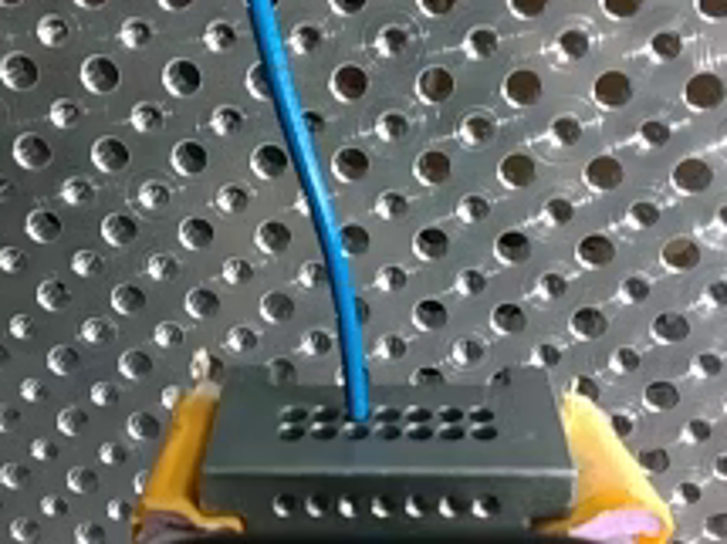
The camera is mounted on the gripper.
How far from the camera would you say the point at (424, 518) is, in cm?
10.4

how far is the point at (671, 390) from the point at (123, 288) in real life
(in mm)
147

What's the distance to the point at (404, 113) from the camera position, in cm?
24.0

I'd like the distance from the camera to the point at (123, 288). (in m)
0.272

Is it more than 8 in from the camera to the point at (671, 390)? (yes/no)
Yes

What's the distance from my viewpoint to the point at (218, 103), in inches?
9.6

